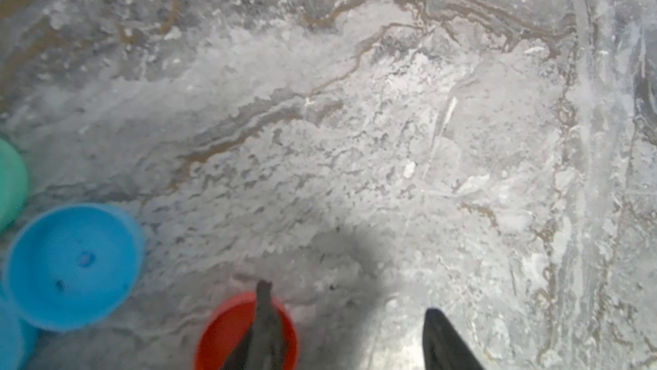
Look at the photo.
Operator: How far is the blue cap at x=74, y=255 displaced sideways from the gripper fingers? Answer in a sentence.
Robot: The off-center distance of the blue cap at x=74, y=255 from the gripper centerline is 6.7 centimeters left.
